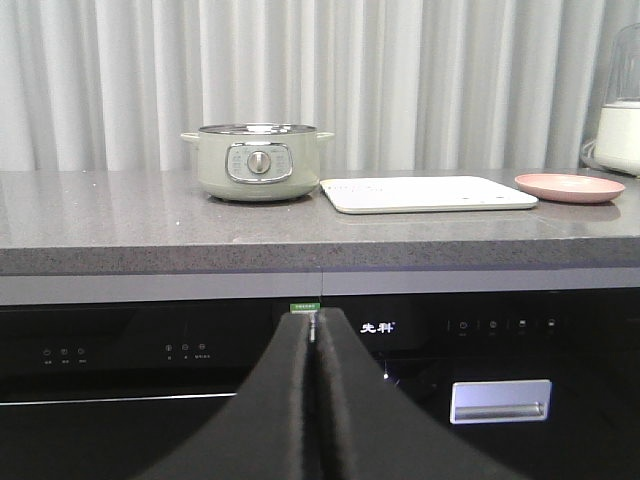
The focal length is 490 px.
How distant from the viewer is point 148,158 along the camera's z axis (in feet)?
4.321

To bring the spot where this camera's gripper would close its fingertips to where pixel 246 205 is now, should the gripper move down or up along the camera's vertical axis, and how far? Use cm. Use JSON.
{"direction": "up", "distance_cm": 5.6}

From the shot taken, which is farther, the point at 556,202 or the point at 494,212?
the point at 556,202

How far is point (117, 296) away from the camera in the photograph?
703 millimetres

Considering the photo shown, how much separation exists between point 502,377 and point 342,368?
801mm

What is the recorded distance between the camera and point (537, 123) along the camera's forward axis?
1333mm

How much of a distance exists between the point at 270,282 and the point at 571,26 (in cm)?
114.7

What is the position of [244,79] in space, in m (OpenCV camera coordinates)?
(-0.164, -0.364, 1.279)

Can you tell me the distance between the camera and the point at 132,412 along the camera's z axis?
74.4cm

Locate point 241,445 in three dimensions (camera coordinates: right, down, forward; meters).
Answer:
(-0.009, 0.030, 0.067)

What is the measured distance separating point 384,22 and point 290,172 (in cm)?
62.6

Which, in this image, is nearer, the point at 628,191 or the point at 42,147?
the point at 628,191

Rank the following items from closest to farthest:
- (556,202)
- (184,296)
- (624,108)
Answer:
(184,296) < (556,202) < (624,108)

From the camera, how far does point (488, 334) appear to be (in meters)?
0.735

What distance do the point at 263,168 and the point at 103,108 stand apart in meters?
0.635

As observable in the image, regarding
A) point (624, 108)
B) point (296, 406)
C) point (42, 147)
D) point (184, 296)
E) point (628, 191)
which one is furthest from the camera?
point (42, 147)

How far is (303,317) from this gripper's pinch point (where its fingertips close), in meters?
0.007

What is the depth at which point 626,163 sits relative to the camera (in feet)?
3.934

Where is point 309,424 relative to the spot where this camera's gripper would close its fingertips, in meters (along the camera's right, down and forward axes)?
(0.000, 0.001, -0.044)

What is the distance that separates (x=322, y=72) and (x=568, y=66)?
0.668 meters

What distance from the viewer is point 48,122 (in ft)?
4.233

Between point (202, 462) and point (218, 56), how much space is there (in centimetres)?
128.8

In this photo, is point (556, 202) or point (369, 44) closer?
point (556, 202)

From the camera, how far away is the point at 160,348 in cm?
70.3

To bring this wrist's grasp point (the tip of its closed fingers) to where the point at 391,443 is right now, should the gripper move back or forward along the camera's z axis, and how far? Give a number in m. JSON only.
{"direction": "back", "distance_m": 0.054}

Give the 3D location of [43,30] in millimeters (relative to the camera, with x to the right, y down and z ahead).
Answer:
(-646, -465, 1218)

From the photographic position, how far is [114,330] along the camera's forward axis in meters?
0.720
